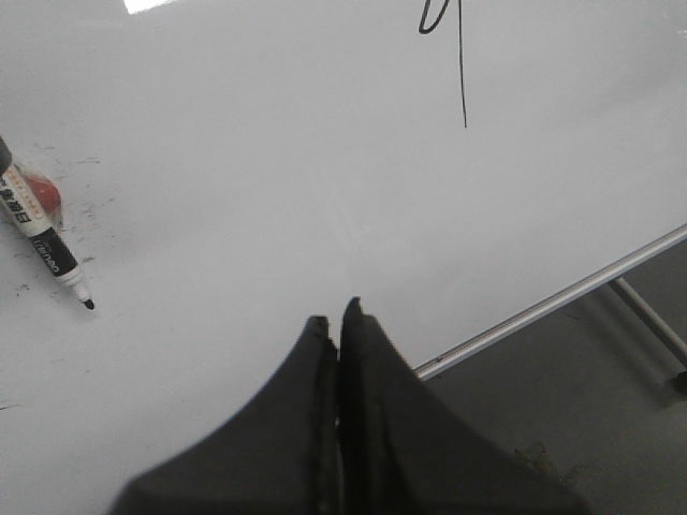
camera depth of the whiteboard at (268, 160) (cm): 35.9
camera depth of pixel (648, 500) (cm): 103.8
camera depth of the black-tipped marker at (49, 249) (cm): 29.9
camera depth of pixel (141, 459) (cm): 40.1
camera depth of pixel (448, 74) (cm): 39.0
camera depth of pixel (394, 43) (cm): 36.6
